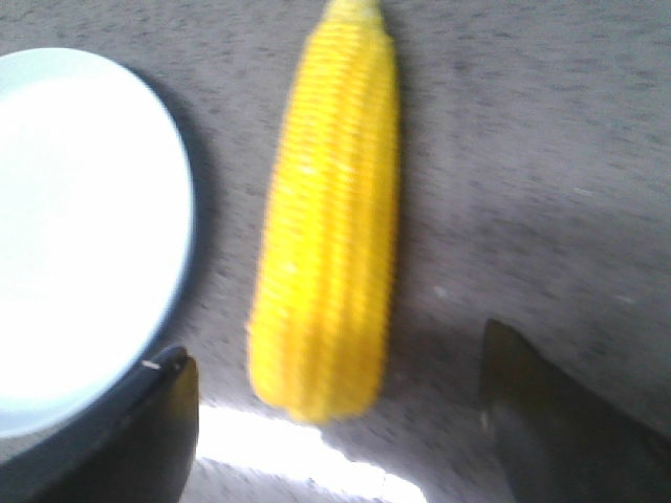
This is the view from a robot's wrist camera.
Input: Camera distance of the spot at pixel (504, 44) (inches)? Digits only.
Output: 9.3
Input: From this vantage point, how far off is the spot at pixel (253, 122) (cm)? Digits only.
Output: 25.3
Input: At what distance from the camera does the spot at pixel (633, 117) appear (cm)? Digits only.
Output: 21.5
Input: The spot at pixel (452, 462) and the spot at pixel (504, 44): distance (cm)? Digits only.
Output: 18.0
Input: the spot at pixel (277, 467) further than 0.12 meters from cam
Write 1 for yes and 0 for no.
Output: 1
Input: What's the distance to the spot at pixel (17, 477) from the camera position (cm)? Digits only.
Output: 6.8
